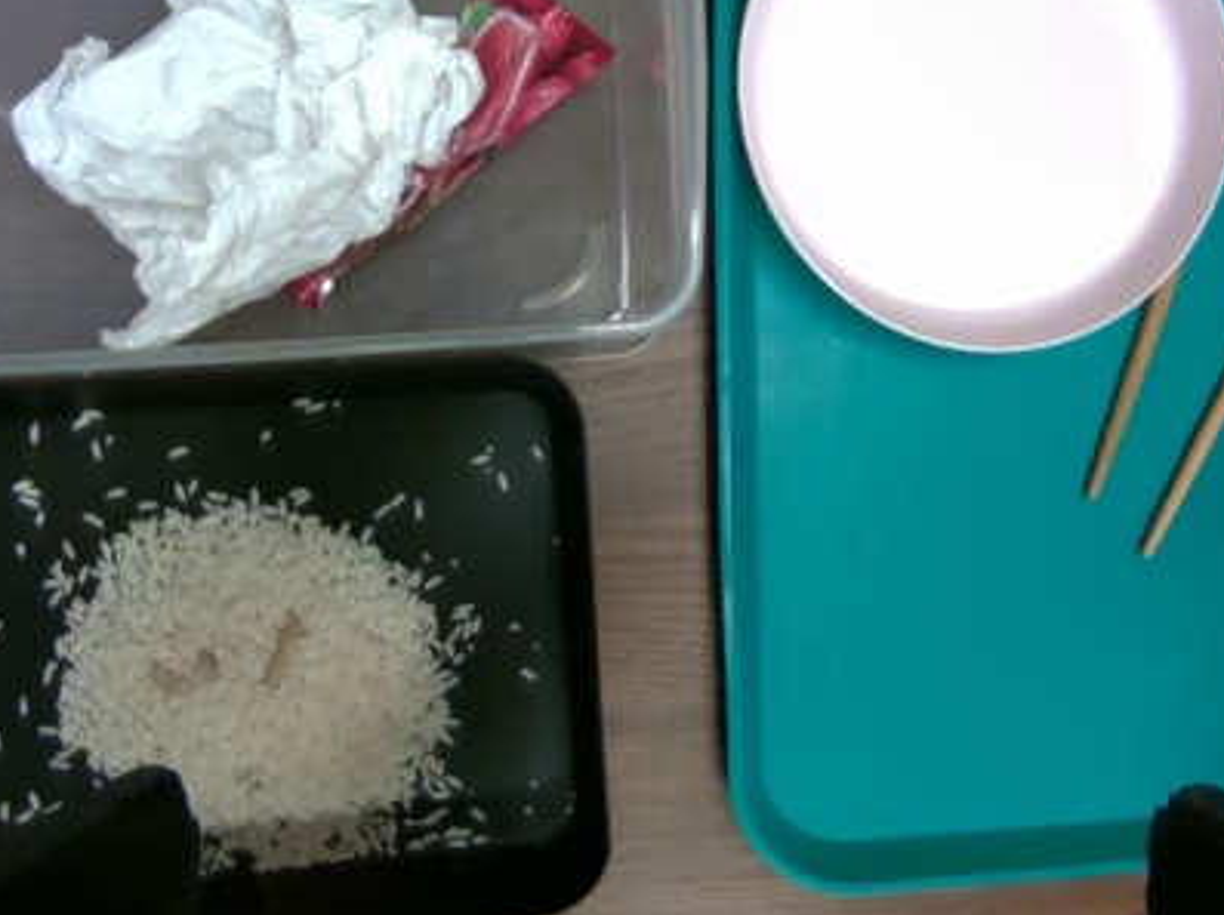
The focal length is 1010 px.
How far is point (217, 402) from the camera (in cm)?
34.4
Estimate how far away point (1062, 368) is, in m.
0.38
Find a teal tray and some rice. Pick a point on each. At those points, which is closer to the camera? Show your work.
Teal tray: pixel (1000, 679), depth ≈ 38.9 cm
Rice: pixel (248, 710), depth ≈ 35.2 cm
Compare the depths: 35.2 < 38.9
Closer: rice
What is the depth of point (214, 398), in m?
0.34
